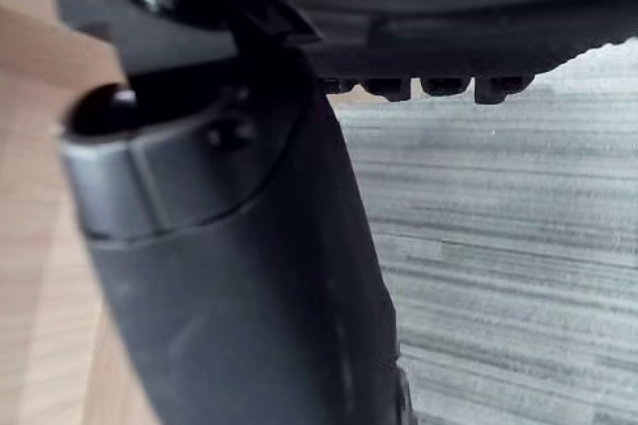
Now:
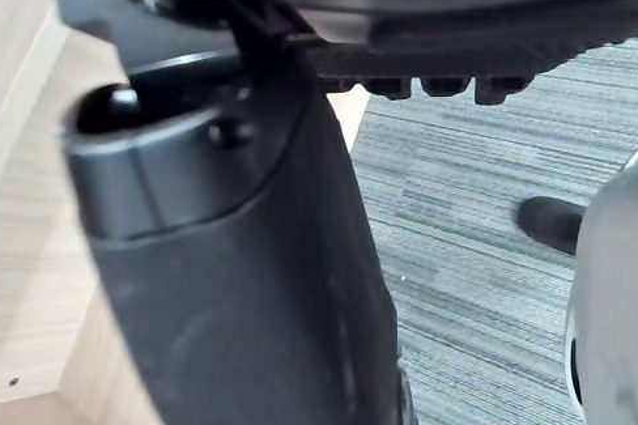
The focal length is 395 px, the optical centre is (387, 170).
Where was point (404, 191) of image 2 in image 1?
hidden
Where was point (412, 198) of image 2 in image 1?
hidden
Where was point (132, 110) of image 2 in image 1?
on the gripper
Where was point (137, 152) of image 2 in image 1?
on the gripper
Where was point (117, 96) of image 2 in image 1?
on the gripper
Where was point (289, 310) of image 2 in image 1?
on the gripper
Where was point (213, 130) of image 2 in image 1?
on the gripper
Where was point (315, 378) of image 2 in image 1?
on the gripper
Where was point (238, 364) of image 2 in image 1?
on the gripper
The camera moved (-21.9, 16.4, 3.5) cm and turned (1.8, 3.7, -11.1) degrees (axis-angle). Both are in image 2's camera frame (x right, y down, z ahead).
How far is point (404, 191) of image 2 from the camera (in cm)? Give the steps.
Same point in image 1: hidden, so can't triangulate
Estimated depth ≈ 65.4 cm
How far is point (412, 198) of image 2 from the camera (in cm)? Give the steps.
Same point in image 1: hidden, so can't triangulate
Estimated depth ≈ 64.7 cm
